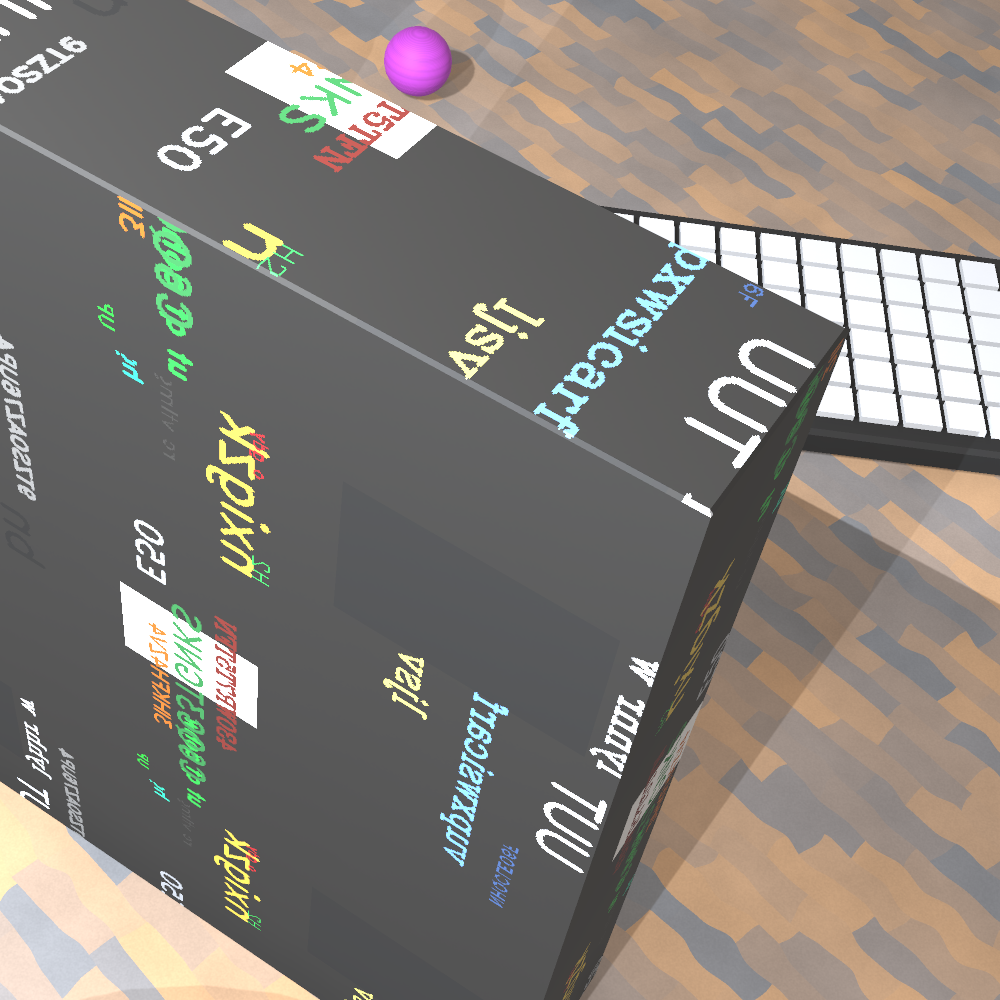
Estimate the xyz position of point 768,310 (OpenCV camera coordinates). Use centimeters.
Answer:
(5.1, -3.6, 31.2)

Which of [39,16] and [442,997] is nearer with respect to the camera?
[39,16]

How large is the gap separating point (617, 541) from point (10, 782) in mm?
323

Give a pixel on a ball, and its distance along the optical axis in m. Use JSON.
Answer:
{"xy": [418, 61], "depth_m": 0.797}

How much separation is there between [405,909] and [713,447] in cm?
20.4

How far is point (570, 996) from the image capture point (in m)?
0.493

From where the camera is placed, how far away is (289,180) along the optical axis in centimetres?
31.9

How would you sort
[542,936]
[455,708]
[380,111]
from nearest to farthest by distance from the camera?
[380,111], [455,708], [542,936]

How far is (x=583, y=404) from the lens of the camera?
0.290 meters

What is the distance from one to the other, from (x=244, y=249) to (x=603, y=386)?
2.84 inches

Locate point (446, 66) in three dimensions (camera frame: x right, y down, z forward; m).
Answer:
(-0.026, -0.213, 0.806)

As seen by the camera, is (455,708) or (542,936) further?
(542,936)

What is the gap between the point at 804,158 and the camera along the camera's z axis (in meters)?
0.829

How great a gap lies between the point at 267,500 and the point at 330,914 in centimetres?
16.8

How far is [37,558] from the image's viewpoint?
42.9 centimetres

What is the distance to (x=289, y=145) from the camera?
326mm

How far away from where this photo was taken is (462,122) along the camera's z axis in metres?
0.814

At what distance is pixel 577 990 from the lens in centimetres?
50.4
